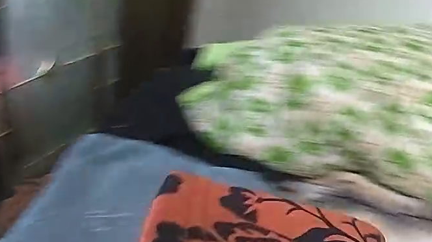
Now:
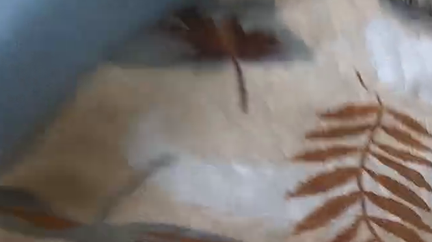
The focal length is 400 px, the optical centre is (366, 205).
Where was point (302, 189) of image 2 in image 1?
out of view
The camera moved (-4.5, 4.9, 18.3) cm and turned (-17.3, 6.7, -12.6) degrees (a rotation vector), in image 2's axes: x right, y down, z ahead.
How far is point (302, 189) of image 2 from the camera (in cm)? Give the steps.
Match in image 1: out of view, so can't triangulate
Depth by eye: about 23.5 cm
